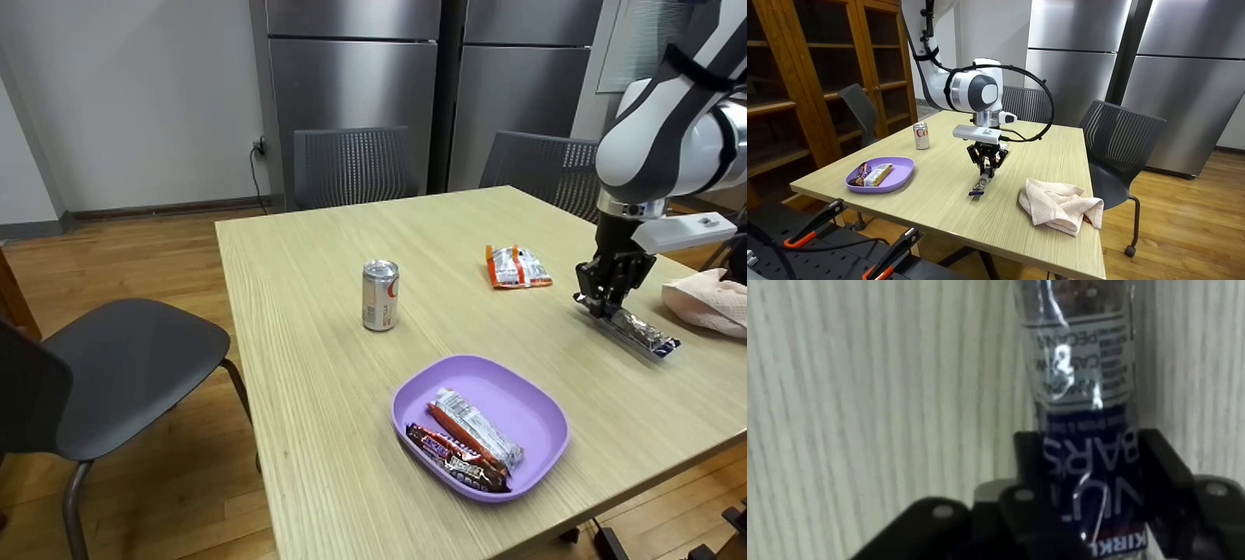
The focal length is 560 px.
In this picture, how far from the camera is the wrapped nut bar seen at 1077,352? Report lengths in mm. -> I'd estimate 145 millimeters.
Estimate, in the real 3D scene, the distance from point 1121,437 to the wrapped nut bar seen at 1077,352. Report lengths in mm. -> 26 millimeters or so.
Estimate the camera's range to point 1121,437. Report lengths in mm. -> I'd say 150 millimeters.
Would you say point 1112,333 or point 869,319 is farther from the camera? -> Point 869,319 is farther.
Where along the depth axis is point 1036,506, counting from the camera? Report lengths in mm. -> Around 123 millimeters.
